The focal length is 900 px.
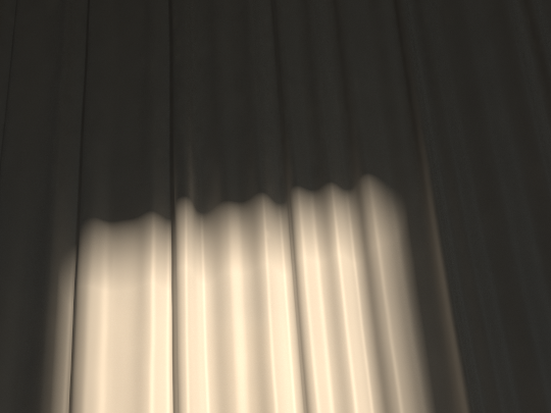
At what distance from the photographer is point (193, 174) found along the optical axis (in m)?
5.28

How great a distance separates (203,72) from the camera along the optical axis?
5.78 meters

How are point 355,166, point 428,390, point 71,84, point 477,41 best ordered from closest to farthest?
point 428,390 < point 355,166 < point 477,41 < point 71,84

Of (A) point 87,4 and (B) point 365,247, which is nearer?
(B) point 365,247

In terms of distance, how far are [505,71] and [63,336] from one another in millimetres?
2850

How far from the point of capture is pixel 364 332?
457 cm

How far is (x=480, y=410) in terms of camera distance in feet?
13.8

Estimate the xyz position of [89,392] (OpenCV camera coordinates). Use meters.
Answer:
(-0.97, 0.95, 4.55)

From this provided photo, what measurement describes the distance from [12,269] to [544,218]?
291 cm

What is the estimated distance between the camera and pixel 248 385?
446 cm

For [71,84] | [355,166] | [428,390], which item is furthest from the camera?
[71,84]

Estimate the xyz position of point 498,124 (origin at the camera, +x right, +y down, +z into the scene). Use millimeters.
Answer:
(1188, -417, 5109)

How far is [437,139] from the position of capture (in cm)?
517

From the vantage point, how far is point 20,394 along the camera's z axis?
467 centimetres

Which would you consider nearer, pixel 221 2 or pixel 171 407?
pixel 171 407

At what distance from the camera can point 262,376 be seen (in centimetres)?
445

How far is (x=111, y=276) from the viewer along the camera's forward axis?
16.4ft

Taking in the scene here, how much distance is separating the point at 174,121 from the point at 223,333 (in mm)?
1456

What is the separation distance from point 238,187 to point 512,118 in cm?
152

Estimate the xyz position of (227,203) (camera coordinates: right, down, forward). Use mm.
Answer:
(-273, -15, 5130)

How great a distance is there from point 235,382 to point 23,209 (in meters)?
1.82

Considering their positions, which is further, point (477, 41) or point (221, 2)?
point (221, 2)

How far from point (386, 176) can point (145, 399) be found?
5.87ft
